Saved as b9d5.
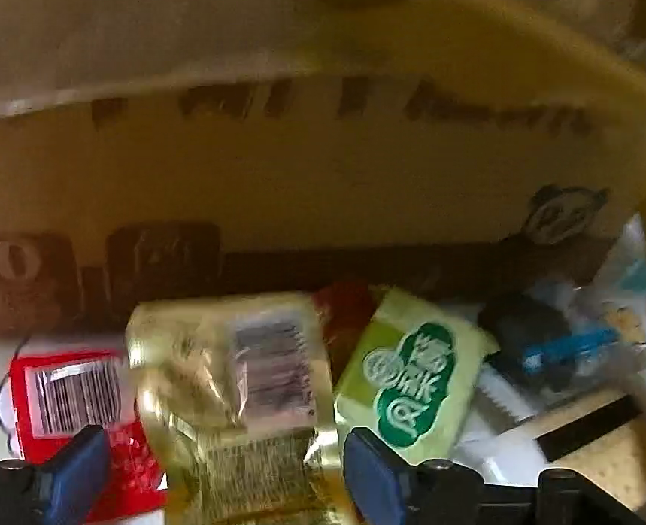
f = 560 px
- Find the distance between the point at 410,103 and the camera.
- 15.6 cm.
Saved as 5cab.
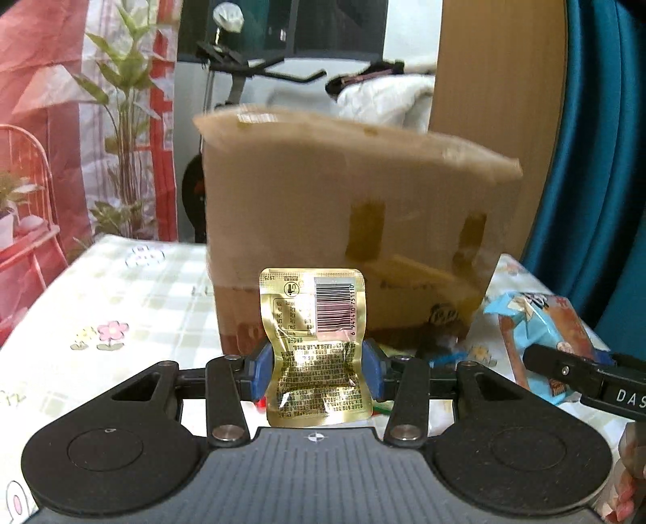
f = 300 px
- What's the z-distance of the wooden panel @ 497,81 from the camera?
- It's about 47.1 cm away.
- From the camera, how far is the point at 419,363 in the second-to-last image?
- Estimated at 18.5 cm.
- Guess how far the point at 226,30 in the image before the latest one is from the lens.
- About 12.2 cm.
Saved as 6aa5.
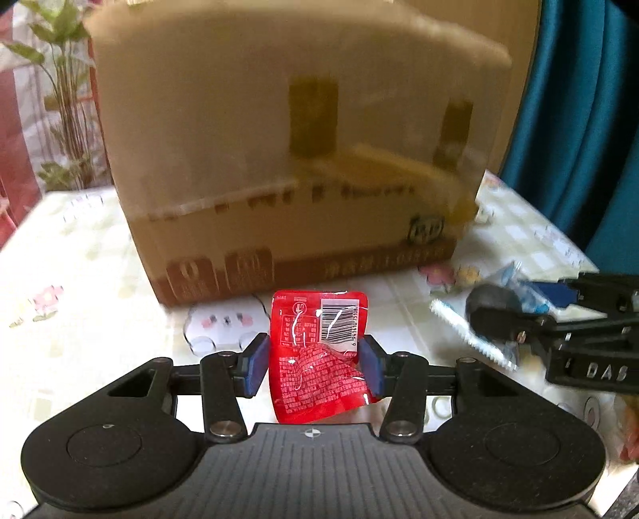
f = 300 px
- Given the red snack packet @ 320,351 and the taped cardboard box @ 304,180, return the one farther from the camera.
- The taped cardboard box.
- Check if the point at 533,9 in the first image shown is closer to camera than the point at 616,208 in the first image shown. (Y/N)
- Y.
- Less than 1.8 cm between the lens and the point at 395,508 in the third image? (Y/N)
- N.
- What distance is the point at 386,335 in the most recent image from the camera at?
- The depth is 23.2 cm.
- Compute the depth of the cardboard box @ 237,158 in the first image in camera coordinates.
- It's about 15.2 cm away.
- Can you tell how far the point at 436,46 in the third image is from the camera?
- Its depth is about 13.8 cm.
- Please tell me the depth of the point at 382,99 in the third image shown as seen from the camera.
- Estimated at 16.0 cm.
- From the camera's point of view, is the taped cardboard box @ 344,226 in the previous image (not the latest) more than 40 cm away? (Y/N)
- N.
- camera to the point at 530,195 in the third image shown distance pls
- Roughly 54.2 cm from the viewpoint.
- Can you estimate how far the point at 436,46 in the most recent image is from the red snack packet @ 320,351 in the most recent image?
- Straight line: 19.9 cm.
